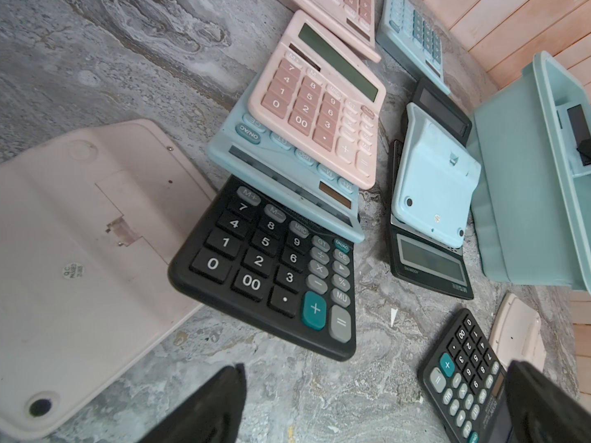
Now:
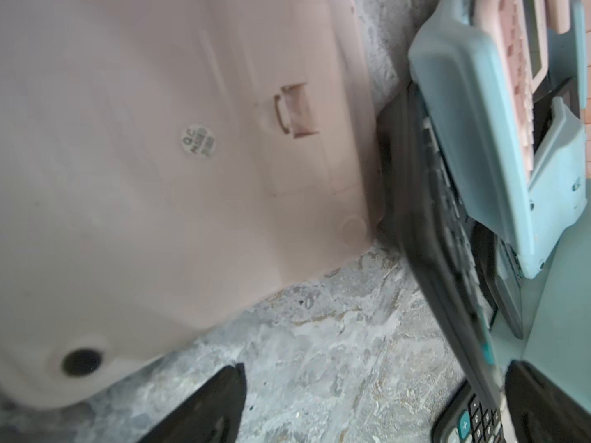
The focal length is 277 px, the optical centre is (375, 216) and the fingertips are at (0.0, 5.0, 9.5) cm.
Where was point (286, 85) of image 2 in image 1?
[110, 222]
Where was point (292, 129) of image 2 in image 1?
[124, 242]
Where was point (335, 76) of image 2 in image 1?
[142, 203]
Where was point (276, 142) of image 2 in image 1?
[118, 252]
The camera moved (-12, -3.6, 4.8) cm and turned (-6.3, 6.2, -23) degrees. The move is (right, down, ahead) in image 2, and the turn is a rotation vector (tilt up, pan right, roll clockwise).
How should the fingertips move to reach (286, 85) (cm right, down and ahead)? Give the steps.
Same point in image 1: (110, 222)
Lens distortion: small
With the camera's turn undone = (110, 222) rotated by (6.3, -6.2, 23) degrees = (67, 65)
Shift in x = 67 - 286 = -219 px
Pixels from centre = 67 - 375 = -308 px
Depth = (focal length * move right - pixels from centre * move ahead) / shift = (277 * (-12) - (-308) * 4.8) / (-219) = (-3324 - (-1478.4)) / (-219) = -1845.6 / (-219) = 8.4 cm
Right of the camera: about -2.7 cm
Down from the camera: about -3.7 cm
Offset = (right, down, depth) - fingertips = (-2.7, -3.7, 8.4) - (0.0, 5.0, 9.5) = (-2.7, -8.7, -1.1) cm
If I closed now, would that point be between the fingertips? no
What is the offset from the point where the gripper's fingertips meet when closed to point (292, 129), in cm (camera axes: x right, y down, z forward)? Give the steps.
Same point in image 1: (124, 242)
Lens distortion: small
With the camera's turn undone = (124, 242) rotated by (6.3, -6.2, 23) degrees = (77, 94)
Shift in x = 77 - 292 = -215 px
Pixels from centre = 77 - 375 = -298 px
Depth = (focal length * move right - pixels from centre * move ahead) / shift = (277 * (-12) - (-298) * 4.8) / (-215) = (-3324 - (-1430.4)) / (-215) = -1893.6 / (-215) = 8.8 cm
Right of the camera: about -2.6 cm
Down from the camera: about -2.6 cm
Offset = (right, down, depth) - fingertips = (-2.6, -2.6, 8.8) - (0.0, 5.0, 9.5) = (-2.6, -7.6, -0.7) cm
If I closed now, would that point be between the fingertips? no
